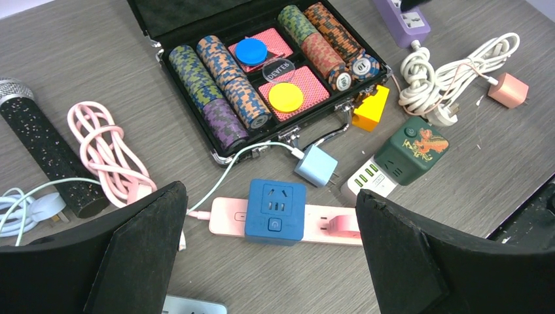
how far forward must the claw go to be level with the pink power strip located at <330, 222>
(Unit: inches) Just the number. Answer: 2.7
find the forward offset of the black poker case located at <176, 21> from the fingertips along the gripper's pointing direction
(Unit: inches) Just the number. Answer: 13.5
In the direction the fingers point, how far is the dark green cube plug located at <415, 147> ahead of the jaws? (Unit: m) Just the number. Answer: 0.133
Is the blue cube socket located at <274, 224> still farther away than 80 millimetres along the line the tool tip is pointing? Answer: No
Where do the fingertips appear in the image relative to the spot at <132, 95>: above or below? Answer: Below
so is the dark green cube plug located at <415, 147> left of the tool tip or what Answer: No
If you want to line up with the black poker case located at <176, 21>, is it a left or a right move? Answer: left
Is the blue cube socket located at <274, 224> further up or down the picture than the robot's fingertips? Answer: Down
